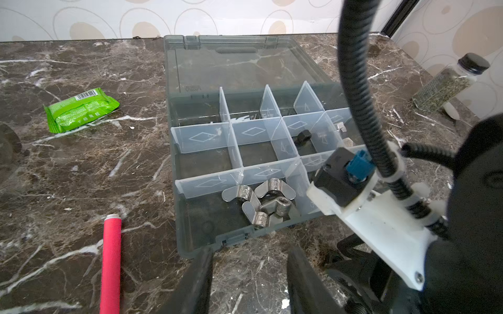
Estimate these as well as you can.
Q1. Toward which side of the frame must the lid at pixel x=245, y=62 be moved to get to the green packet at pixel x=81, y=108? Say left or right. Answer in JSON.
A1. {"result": "left"}

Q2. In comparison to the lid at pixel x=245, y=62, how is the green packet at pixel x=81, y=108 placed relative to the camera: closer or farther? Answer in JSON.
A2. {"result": "closer"}

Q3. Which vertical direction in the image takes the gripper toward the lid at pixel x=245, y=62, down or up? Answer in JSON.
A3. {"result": "up"}

